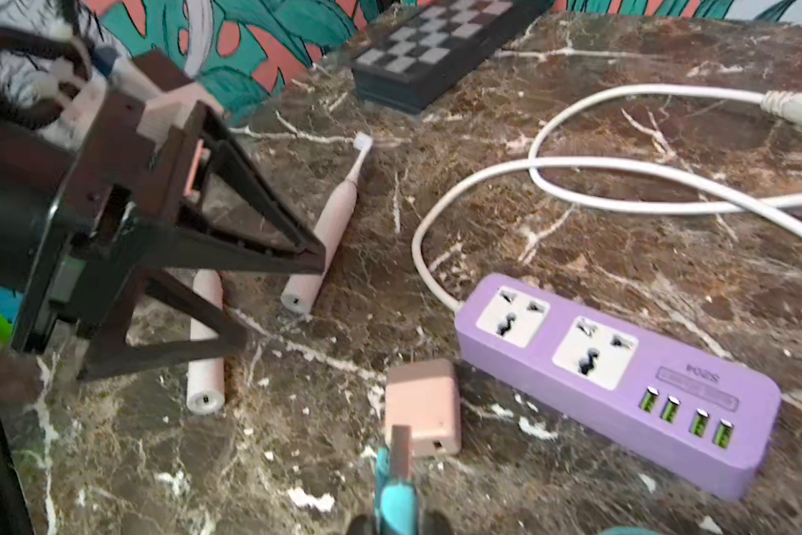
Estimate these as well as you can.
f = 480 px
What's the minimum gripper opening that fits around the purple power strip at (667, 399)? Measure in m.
Roughly 0.055 m.
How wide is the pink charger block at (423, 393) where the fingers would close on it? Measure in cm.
Approximately 4.2 cm.
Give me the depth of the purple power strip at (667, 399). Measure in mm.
That's 231 mm.
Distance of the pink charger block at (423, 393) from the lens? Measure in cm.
It's 27.4 cm away.
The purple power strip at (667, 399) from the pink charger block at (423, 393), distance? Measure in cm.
They're about 12.2 cm apart.
